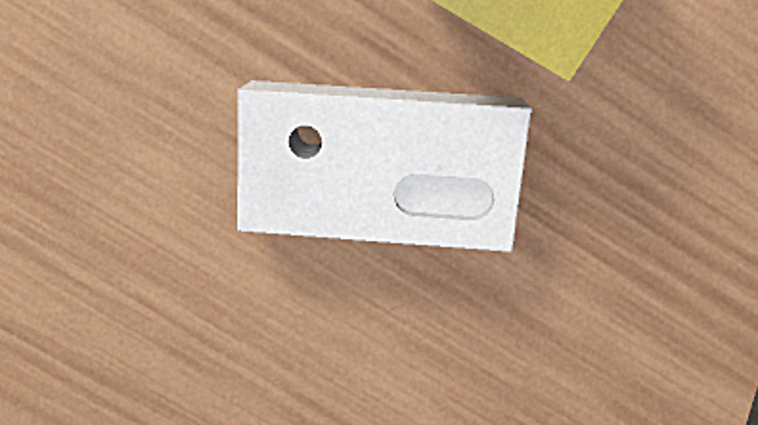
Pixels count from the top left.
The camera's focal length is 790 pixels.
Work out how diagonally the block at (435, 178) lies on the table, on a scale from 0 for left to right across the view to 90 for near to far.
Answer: Around 4°.
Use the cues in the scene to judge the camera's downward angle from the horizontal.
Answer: Around 73°.
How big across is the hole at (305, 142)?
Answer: Around 1 centimetre.
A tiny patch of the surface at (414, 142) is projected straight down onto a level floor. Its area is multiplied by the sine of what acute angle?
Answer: Around 90°.
